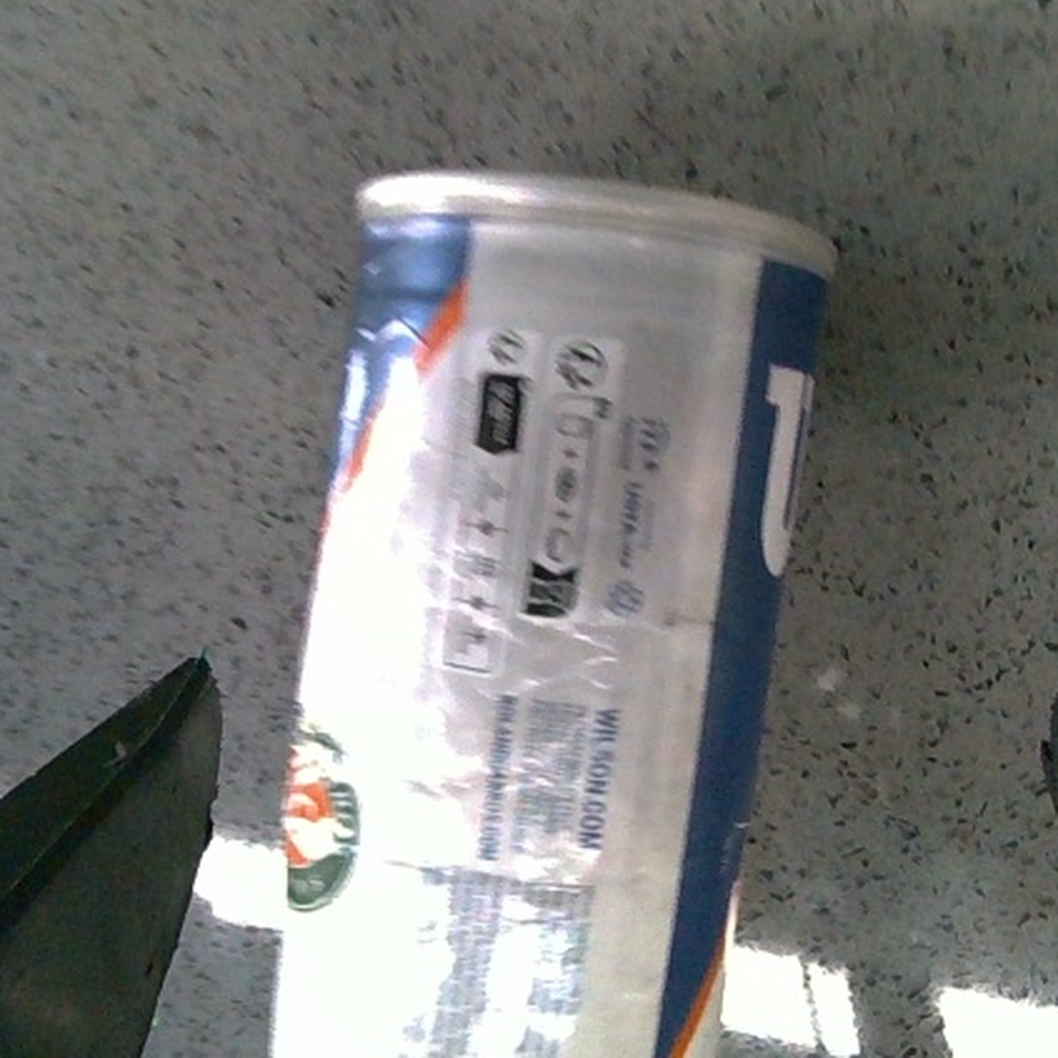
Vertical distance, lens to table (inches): 7.7
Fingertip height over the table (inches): 3.8
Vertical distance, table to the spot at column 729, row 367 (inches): 2.6
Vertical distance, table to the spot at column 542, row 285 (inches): 3.0
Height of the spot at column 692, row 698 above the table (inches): 2.6
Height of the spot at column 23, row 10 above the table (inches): 0.0
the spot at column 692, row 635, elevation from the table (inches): 2.7
